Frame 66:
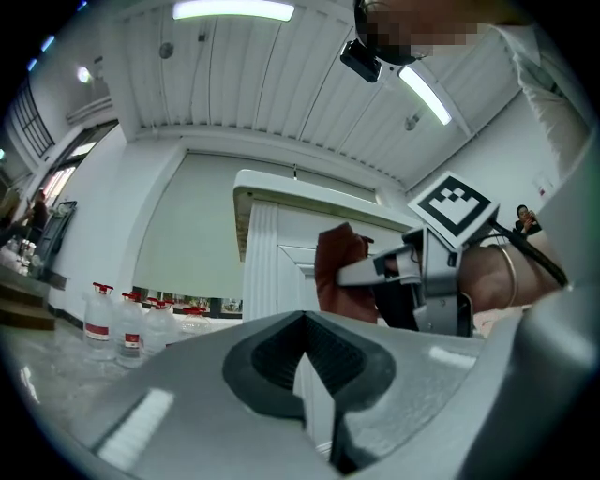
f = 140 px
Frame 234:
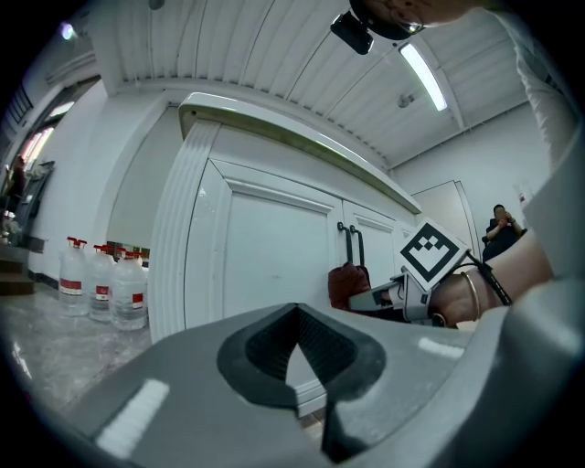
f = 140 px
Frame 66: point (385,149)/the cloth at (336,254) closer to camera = the cloth at (336,254)
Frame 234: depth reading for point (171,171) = 15.5 centimeters
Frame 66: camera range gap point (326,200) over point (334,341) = 22.2 centimeters
